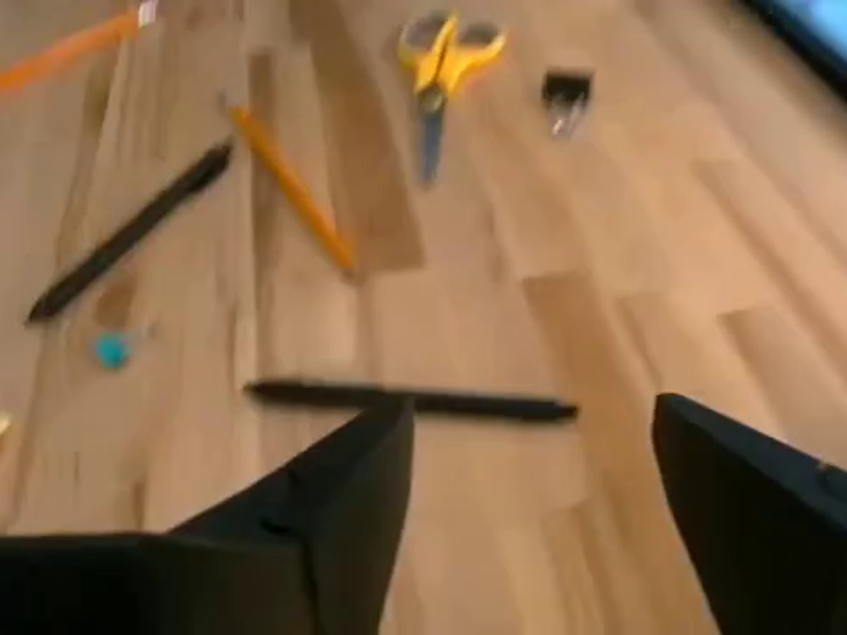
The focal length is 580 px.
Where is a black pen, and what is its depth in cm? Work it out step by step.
Position in the image: (203, 173)
Endpoints: (27, 323), (230, 149)
Apparent span = √((230 - 27)² + (323 - 149)²) = 267 px
Real span ≈ 14.3 cm
Depth = focal length · real span / apparent span = 580 · 14.3 / 267 = 31.1 cm
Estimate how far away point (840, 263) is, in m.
0.32
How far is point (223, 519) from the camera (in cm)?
6.0
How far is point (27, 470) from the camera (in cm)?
22.8
